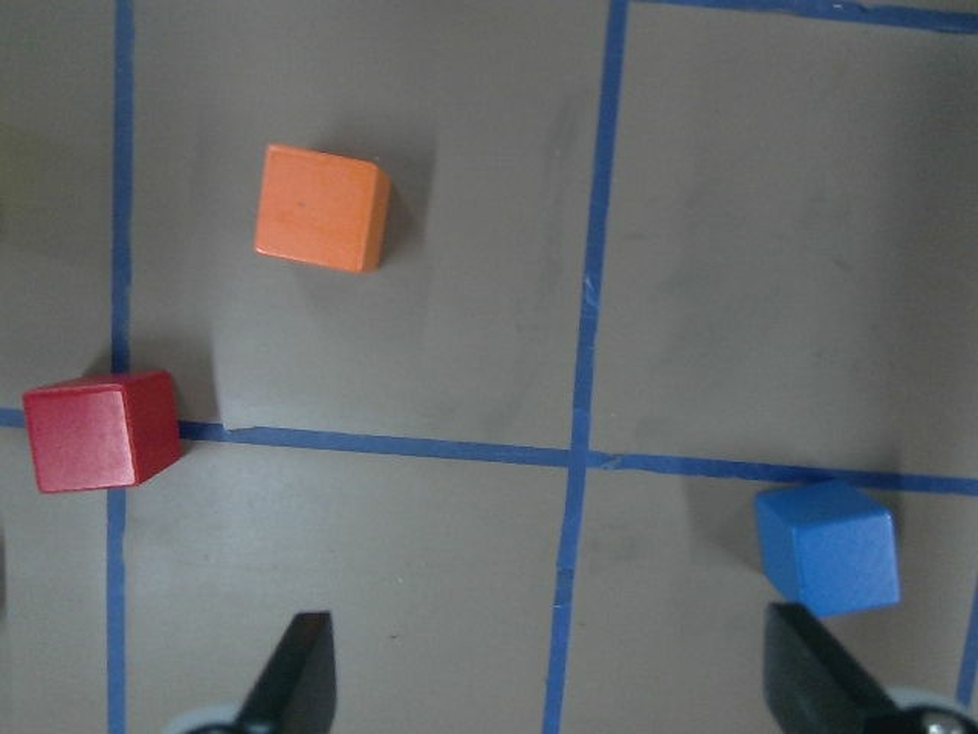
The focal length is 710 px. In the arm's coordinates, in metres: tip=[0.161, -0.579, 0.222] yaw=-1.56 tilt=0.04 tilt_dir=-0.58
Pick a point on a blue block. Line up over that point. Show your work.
Blue block: pixel (827, 535)
Where the gripper would land: (507, 442)
Offset right in the picture ≈ 0.150 m
Offset up in the picture ≈ -0.041 m
Picture right, in the arm's axes = (cos(yaw), sin(yaw)) = (cos(-1.56), sin(-1.56)) = (0.011, -1.000)
Picture up, in the arm's axes = (-sin(yaw), cos(yaw)) = (1.000, 0.011)
Move = offset right · picture right + offset up · picture up = 0.150 · (0.011, -1.000) + (-0.041) · (1.000, 0.011) = (-0.039, -0.150) m
Target = tip + move = (0.161, -0.579) + (-0.039, -0.150) = (0.122, -0.729) m
Distance to move = √((-0.039)² + (-0.150)²) = 0.155 m
Already lined up (within 0.02 m)? 0.155 ≥ 0.02, so no
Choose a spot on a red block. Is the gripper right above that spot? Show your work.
Red block: pixel (103, 431)
Where the gripper would land: (507, 442)
Offset right in the picture ≈ -0.188 m
Offset up in the picture ≈ 0.020 m
Picture right, in the arm's axes = (cos(yaw), sin(yaw)) = (cos(-1.56), sin(-1.56)) = (0.011, -1.000)
Picture up, in the arm's axes = (-sin(yaw), cos(yaw)) = (1.000, 0.011)
Move = offset right · picture right + offset up · picture up = -0.188 · (0.011, -1.000) + 0.020 · (1.000, 0.011) = (0.018, 0.188) m
Target = tip + move = (0.161, -0.579) + (0.018, 0.188) = (0.179, -0.391) m
Distance to move = √(0.018² + 0.188²) = 0.189 m
Lined up (within 0.02 m)? 0.189 ≥ 0.02, so no
